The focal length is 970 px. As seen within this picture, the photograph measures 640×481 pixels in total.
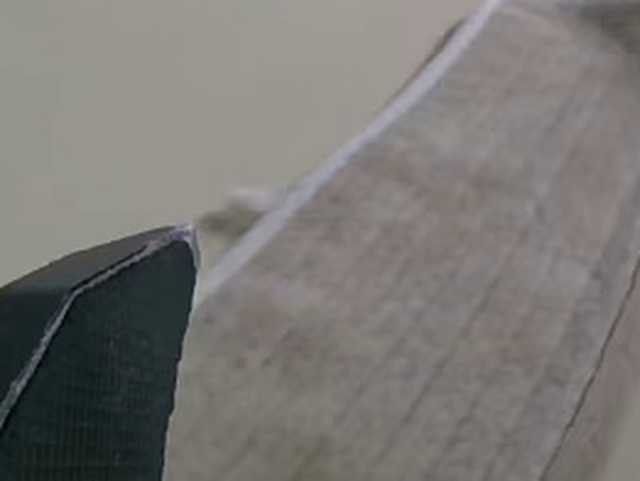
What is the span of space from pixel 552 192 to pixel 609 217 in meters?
0.02

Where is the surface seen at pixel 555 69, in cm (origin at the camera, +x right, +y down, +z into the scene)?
(9.8, -7.1, 39.0)

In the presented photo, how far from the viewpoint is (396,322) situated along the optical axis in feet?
0.82

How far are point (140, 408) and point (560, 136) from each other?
0.28m

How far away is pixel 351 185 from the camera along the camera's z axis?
305 millimetres

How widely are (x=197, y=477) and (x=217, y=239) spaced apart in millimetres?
89

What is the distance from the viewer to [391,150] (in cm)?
32.7

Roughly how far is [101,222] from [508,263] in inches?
4.66

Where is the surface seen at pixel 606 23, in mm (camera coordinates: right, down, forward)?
(134, -102, 432)

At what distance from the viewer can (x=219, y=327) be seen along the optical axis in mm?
246

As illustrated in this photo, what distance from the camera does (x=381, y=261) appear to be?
272 millimetres

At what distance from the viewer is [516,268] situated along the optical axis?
277 mm

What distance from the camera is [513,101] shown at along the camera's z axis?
367 mm

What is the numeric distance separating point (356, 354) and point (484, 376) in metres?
0.03

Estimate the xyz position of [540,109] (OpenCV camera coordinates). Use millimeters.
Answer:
(85, -51, 363)

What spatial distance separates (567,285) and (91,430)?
21.3 centimetres

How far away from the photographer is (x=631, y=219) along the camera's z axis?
304 mm

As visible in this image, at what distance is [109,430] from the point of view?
0.08 metres
